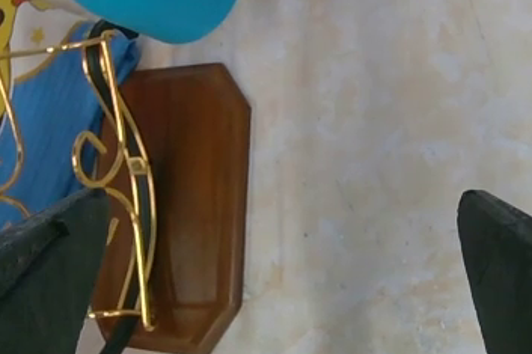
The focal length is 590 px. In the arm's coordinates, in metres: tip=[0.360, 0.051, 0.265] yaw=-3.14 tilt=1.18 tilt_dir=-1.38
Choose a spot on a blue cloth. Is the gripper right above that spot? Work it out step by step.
Blue cloth: at (55, 103)
Spot straight below the gripper: (453, 245)
Gap right in the image ≈ -0.322 m
Gap up in the image ≈ 0.124 m
Image right, in the arm's axes = (cos(yaw), sin(yaw)) = (cos(-3.14), sin(-3.14)) = (-1.000, -0.002)
Image up, in the arm's axes = (-sin(yaw), cos(yaw)) = (0.002, -1.000)
Move = gap right × image right + gap up × image up = -0.322 × (-1.000, -0.002) + 0.124 × (0.002, -1.000) = (0.322, -0.123) m
Target = tip + move = (0.360, 0.051) + (0.322, -0.123) = (0.682, -0.072) m
Distance to move = √(0.322² + (-0.123)²) = 0.345 m
Lined up (within 0.02 m)? 0.345 ≥ 0.02, so no
